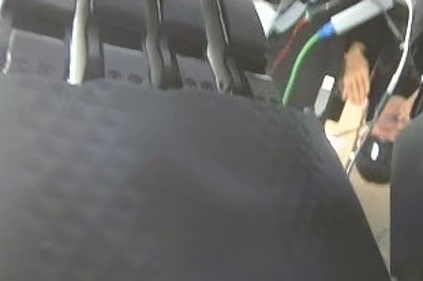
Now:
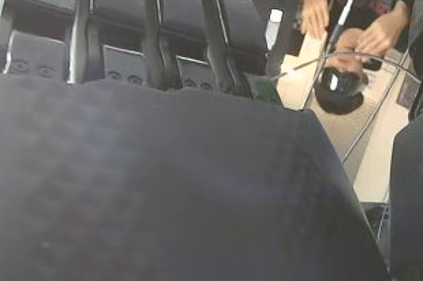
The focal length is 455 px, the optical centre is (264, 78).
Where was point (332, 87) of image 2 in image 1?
[373, 157]
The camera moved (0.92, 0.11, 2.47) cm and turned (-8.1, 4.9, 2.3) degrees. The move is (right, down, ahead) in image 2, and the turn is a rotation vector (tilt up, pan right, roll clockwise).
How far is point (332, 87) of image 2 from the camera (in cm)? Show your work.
In image 1: (373, 157)
Lens distortion: small
With the camera's turn undone = (373, 157) rotated by (8.1, -4.9, -2.3) degrees = (333, 88)
Shift in x = 333 - 332 = 1 px, too small to triangulate
Depth by eye ~ 179.5 cm
